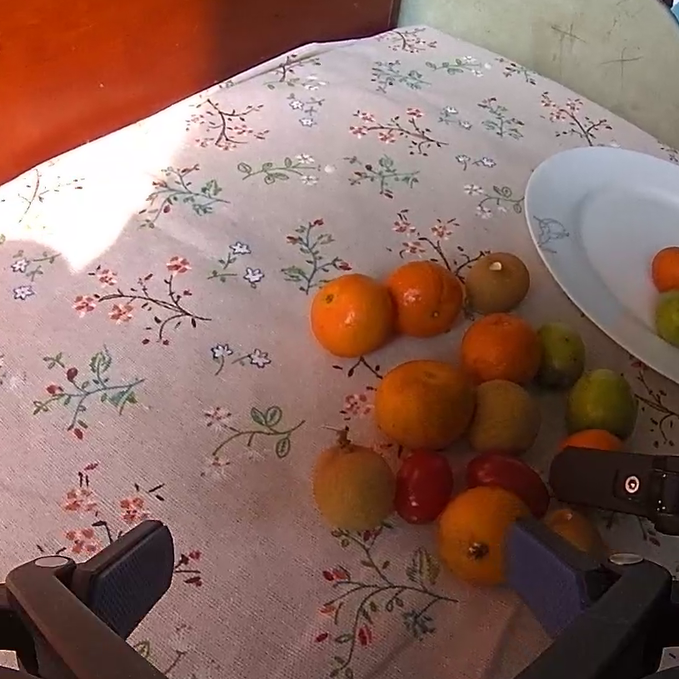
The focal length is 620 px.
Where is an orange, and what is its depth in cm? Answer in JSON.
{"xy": [353, 308], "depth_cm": 23.4}
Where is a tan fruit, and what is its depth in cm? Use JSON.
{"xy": [506, 421], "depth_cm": 21.5}
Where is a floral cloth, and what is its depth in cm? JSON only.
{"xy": [85, 353], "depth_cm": 23.2}
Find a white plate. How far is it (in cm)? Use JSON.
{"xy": [603, 210], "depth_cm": 33.4}
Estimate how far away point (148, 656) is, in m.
0.163
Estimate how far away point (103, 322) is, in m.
0.244
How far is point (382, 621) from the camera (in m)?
0.181
